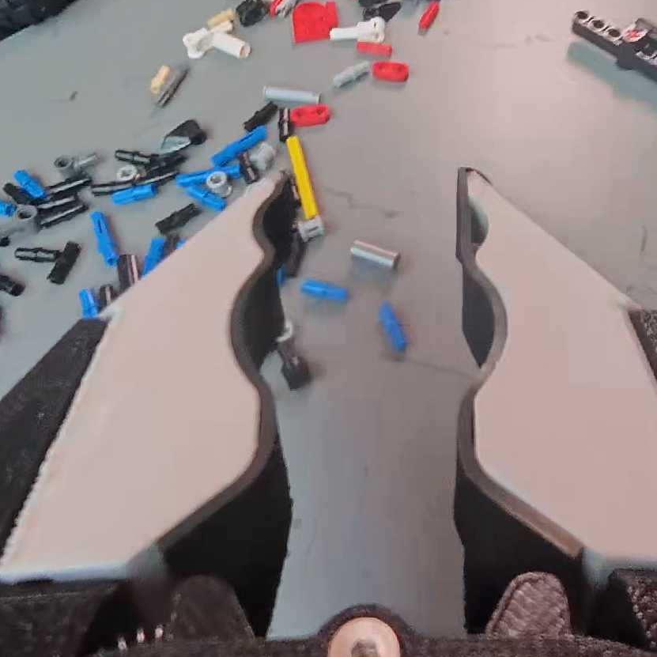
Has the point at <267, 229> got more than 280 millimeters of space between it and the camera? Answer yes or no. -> No.
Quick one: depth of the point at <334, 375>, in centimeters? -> 20.4 centimeters.
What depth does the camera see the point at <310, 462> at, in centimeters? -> 19.4 centimeters.
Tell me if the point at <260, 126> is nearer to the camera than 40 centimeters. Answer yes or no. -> Yes.
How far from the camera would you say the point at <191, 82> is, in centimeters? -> 27.3 centimeters.
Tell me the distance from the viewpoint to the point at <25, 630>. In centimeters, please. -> 6.4 centimeters.
